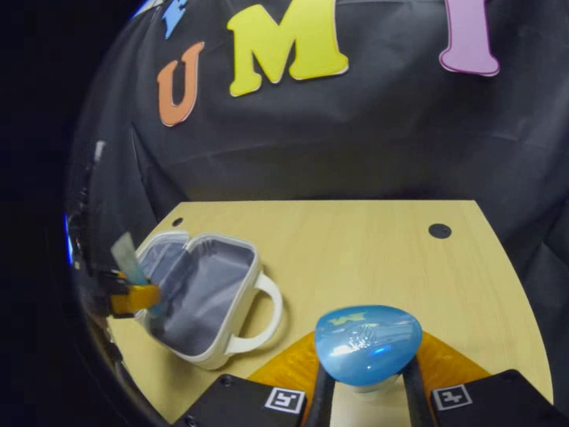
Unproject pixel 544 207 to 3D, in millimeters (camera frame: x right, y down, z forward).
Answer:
(772, -41, 494)

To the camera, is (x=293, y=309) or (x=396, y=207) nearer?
(x=293, y=309)

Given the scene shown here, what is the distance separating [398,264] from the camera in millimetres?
442

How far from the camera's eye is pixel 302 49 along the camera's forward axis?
542 mm

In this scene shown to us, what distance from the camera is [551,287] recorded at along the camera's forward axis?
0.500m

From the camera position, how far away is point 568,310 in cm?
39.8

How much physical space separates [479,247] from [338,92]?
0.524m

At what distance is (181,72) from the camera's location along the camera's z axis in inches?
27.71

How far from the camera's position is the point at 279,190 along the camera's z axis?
0.794m

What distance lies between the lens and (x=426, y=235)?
493 mm

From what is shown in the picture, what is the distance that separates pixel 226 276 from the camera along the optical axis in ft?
1.619

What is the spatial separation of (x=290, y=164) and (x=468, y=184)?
0.503m

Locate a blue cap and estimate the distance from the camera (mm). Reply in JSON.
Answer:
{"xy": [367, 342], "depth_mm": 86}

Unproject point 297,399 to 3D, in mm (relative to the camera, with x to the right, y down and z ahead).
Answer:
(-2, 69, 66)

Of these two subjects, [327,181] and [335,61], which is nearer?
[335,61]

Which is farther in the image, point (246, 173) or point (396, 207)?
point (246, 173)

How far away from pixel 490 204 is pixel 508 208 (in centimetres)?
6.9

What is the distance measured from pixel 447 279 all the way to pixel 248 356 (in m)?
0.371
